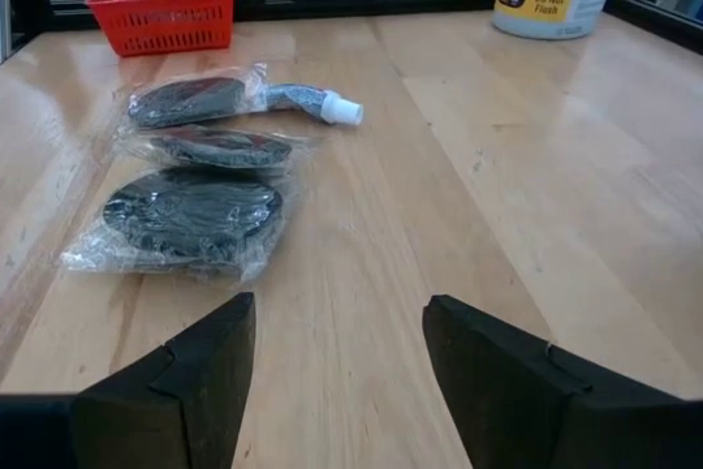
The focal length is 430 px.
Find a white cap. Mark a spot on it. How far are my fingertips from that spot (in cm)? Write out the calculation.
Where the fingertips would meet: pixel (338, 310), depth ≈ 10.9 cm
White cap: pixel (343, 111), depth ≈ 32.0 cm
Ahead = object depth - fingertip depth = 32.0 - 10.9 = 21.1 cm
Right of the fingertips ≈ 2.4 cm
Down from the fingertips ≈ -11.3 cm
Total distance = √(ahead² + right² + down²) = √(21.1² + 2.4² + (-11.3)²) = 24.1 cm
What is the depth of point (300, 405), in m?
0.167
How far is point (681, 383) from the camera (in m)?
0.168
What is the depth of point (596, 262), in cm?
21.8
